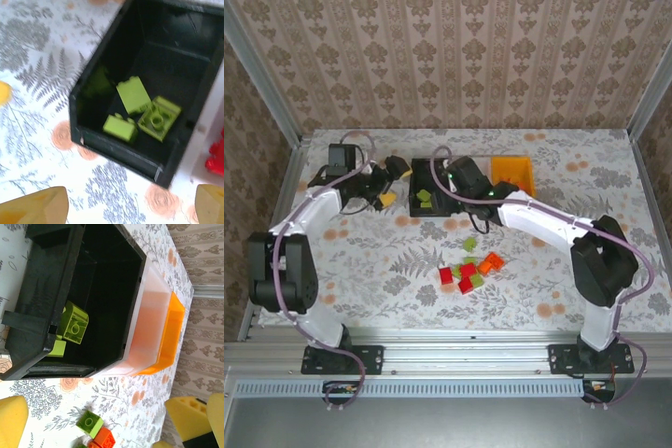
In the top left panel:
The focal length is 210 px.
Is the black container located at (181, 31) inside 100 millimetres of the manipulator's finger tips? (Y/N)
N

